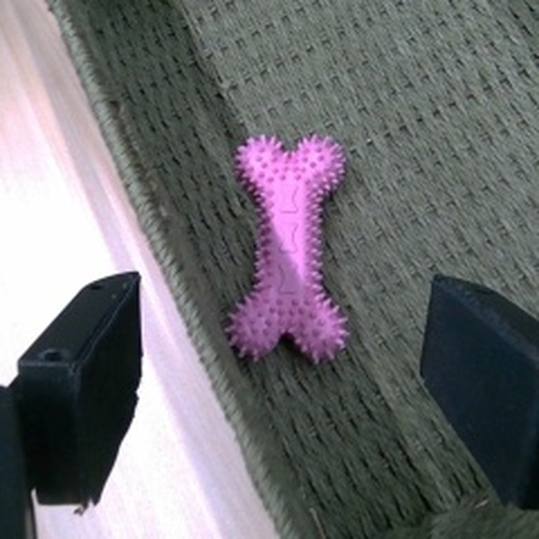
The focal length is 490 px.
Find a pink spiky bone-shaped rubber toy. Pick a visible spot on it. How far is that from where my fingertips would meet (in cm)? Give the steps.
Where the fingertips would meet: pixel (273, 297), depth ≈ 11.2 cm
Pink spiky bone-shaped rubber toy: pixel (290, 178), depth ≈ 25.0 cm
Forward = object depth - fingertip depth = 25.0 - 11.2 = 13.8 cm
Right of the fingertips ≈ 2.0 cm
Down from the fingertips ≈ -5.3 cm
Total distance = √(forward² + right² + down²) = √(13.8² + 2.0² + (-5.3)²) = 14.9 cm
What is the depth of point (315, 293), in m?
0.24
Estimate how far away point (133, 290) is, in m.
0.10
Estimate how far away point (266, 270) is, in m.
0.24
